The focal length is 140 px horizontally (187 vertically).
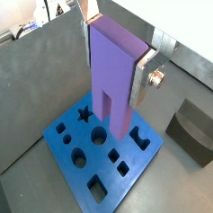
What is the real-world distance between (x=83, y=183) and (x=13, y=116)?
228mm

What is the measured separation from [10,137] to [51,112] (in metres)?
0.116

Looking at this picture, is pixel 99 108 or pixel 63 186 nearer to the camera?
pixel 99 108

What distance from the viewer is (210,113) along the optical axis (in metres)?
0.462

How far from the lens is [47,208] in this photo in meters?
0.331

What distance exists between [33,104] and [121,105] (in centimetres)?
33.3

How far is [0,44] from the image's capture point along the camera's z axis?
662 mm

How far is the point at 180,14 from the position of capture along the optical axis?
66mm

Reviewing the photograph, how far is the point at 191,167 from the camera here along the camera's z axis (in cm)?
37.9

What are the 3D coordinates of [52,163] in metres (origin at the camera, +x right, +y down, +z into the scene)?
(-0.148, 0.117, 0.383)

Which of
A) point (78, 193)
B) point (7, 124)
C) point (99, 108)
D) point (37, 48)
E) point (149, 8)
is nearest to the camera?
point (149, 8)

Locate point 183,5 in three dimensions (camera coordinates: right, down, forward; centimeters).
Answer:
(3.5, -3.4, 6.3)

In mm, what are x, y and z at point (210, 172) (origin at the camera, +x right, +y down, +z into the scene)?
(277, 133, 373)

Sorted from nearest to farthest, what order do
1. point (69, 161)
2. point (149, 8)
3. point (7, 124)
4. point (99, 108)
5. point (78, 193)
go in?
point (149, 8) → point (99, 108) → point (78, 193) → point (69, 161) → point (7, 124)

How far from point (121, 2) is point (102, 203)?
29.1 cm

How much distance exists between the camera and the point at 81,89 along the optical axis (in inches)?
18.79

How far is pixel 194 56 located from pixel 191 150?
0.269 meters

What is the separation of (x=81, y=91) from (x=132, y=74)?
375 millimetres

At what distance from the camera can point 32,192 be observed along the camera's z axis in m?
0.347

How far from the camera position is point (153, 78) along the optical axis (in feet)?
0.383

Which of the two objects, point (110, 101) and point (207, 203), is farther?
point (207, 203)

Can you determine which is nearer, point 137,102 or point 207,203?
point 137,102

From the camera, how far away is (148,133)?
0.371 m
